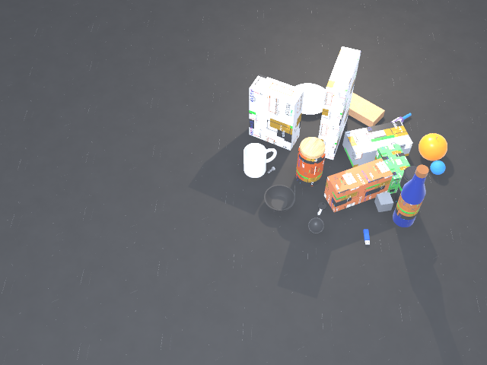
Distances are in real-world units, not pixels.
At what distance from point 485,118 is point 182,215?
101.8 centimetres

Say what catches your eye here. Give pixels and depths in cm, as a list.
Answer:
- bowl [279,198]: 171.2 cm
- box [357,185]: 162.7 cm

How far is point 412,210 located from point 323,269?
285mm

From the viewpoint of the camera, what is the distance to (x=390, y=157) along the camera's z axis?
1706mm

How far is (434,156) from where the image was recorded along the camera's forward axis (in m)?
1.747

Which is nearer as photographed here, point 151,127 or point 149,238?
point 149,238

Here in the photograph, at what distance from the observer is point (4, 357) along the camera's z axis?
4.750ft

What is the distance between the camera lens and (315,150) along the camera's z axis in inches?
64.26

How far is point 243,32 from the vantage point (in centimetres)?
214.1

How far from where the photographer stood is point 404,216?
1.614m

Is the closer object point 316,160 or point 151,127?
point 316,160

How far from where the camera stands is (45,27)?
2.162 m

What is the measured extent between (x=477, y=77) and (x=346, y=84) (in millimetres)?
668

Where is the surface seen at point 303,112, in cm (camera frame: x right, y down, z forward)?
(19.4, -22.5, 189.3)

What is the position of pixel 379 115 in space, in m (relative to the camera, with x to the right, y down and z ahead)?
(0.427, -0.209, 1.861)

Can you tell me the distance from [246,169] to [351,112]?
40.9cm

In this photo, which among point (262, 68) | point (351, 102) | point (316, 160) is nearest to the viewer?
point (316, 160)

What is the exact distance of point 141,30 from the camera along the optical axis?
215.0 cm
